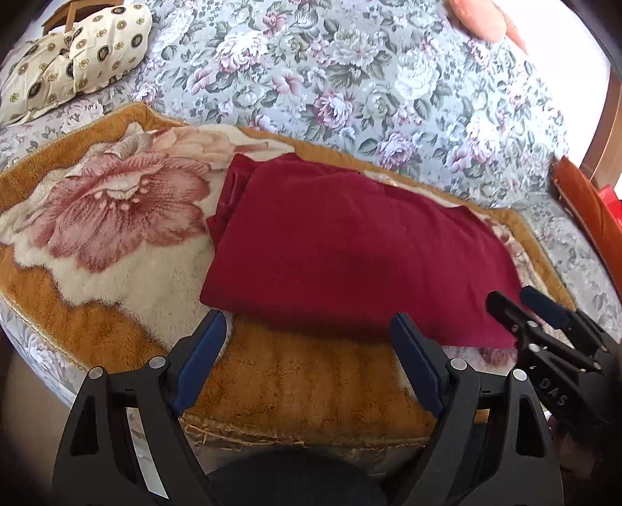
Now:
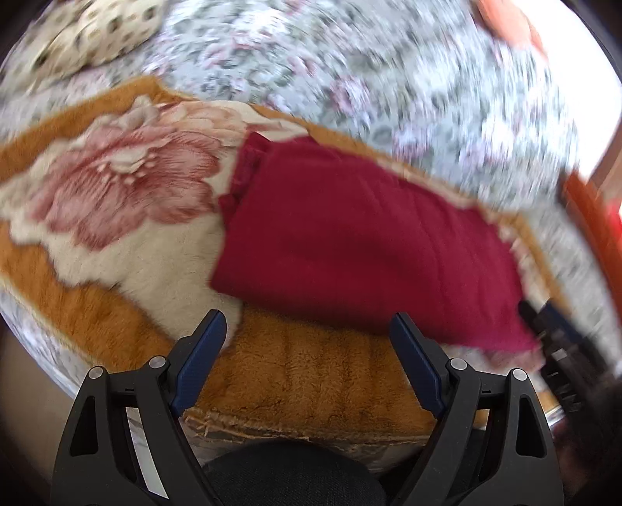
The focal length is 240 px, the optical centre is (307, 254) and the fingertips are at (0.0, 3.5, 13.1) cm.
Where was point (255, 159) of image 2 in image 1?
[242, 180]
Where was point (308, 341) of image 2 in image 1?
[297, 350]
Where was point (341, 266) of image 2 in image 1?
[325, 276]
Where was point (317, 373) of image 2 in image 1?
[308, 379]
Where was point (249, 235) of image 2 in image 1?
[236, 252]
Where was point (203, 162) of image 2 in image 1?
[193, 186]
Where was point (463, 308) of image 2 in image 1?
[454, 309]
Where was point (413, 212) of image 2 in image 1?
[399, 219]
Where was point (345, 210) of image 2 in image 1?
[327, 222]
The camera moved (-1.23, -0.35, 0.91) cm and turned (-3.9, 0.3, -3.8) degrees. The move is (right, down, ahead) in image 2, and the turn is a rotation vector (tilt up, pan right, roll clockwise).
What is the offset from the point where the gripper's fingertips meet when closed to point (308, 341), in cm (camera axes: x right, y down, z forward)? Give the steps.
Match in image 1: (297, 350)
Lens distortion: small
With the camera's turn undone = (297, 350) rotated by (3.9, -0.3, 3.8) degrees = (290, 331)
Parallax in x = 290 - 308 = -18 px
Pixels from centre = 290 - 307 = -17 px
Depth = (focal length · move right - pixels from centre · move ahead) / parallax = (240 · (-1.23) - (-17) · 0.91) / (-18) = (-295.2 - (-15.47)) / (-18) = -279.73 / (-18) = 15.5 cm
Right of the camera ≈ 0.0 cm
Down from the camera ≈ 5.9 cm
From the fingertips = (right, down, depth) - fingertips = (0.0, 5.9, 15.5) - (0.0, 3.5, 13.1) = (0.0, 2.4, 2.4) cm
If I closed now, would that point be between the fingertips? no
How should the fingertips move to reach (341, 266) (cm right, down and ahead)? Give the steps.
Match in image 1: (325, 276)
Lens distortion: small
With the camera's turn undone = (325, 276) rotated by (3.9, -0.3, 3.8) degrees = (323, 261)
Parallax in x = 323 - 341 = -18 px
Pixels from centre = 323 - 307 = 16 px
Depth = (focal length · move right - pixels from centre · move ahead) / parallax = (240 · (-1.23) - 16 · 0.91) / (-18) = (-295.2 - 14.56) / (-18) = -309.76 / (-18) = 17.2 cm
Right of the camera = (x - centre x) · depth / focal length = (341 - 307) · 17.2 / 240 = 2.4 cm
Down from the camera = (y - centre y) · depth / focal length = (266 - 254) · 17.2 / 240 = 0.9 cm
From the fingertips = (right, down, depth) - fingertips = (2.4, 0.9, 17.2) - (0.0, 3.5, 13.1) = (2.4, -2.6, 4.1) cm
If I closed now, would that point be between the fingertips? no
